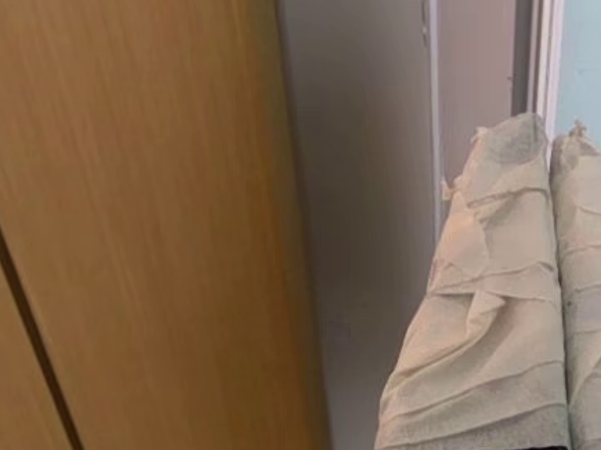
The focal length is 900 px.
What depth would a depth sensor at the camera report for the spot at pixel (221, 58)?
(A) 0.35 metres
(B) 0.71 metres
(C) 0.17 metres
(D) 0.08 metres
(A)
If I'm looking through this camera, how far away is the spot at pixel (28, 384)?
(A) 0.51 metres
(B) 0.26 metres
(A)
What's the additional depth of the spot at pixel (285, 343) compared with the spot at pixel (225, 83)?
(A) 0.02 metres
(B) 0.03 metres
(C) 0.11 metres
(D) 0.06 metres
(C)
